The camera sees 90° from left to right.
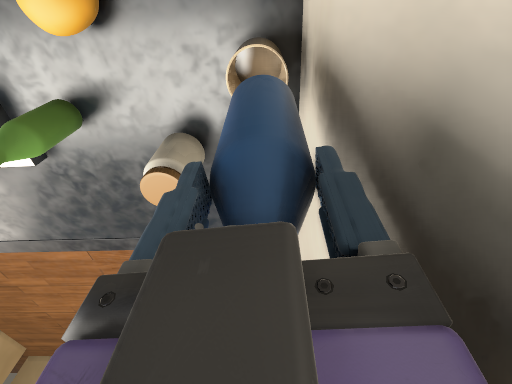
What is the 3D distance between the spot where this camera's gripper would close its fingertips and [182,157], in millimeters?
318

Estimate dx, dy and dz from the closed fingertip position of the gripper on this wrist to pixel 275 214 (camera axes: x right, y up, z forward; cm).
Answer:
(0.6, -2.2, -3.9)

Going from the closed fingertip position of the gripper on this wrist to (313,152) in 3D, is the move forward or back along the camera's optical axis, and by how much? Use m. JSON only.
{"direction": "forward", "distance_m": 0.177}

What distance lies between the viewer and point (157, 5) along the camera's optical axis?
0.387 metres

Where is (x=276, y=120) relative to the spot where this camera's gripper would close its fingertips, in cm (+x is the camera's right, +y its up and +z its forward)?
(1.0, 3.4, 0.4)

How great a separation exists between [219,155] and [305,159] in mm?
50

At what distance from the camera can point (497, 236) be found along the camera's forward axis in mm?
64

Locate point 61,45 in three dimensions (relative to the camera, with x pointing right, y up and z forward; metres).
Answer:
(-0.324, 0.244, 0.424)

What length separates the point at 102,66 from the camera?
0.441 meters

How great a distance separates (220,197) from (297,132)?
0.222 feet

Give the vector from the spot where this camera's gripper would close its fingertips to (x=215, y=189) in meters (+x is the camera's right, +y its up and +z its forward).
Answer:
(-0.026, -0.010, -0.013)

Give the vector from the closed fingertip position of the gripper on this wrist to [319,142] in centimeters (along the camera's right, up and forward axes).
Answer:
(7.0, 4.5, 13.4)

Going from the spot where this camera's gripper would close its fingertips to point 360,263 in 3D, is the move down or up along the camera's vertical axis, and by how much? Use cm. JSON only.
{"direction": "down", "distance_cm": 3.1}

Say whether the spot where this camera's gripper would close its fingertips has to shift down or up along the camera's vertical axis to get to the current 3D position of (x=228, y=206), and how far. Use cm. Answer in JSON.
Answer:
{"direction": "down", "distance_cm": 1.9}

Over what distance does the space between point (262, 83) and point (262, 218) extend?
14.9 cm

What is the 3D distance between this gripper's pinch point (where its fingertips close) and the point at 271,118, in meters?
0.036

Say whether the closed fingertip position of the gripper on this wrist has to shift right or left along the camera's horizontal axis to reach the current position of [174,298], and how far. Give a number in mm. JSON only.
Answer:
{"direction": "left", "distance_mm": 17}

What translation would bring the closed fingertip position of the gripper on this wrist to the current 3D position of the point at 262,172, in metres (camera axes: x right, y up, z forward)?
(0.001, -0.002, -0.029)

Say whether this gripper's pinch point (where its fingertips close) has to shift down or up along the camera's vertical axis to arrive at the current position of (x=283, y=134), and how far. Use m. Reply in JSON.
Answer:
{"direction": "up", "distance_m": 0.022}

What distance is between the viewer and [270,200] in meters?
0.121
